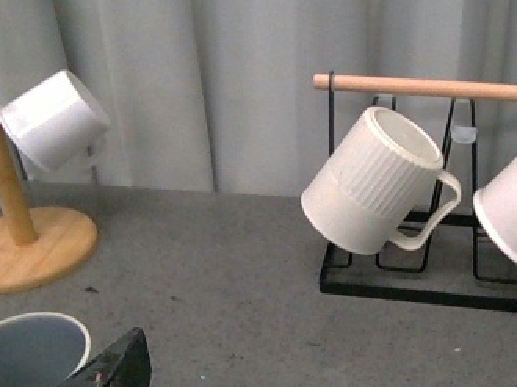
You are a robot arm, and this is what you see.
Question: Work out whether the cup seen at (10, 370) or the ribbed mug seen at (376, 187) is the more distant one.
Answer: The ribbed mug.

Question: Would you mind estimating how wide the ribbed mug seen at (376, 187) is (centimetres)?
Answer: 10.6 centimetres.

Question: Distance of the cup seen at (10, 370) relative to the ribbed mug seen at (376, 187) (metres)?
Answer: 0.275 metres.

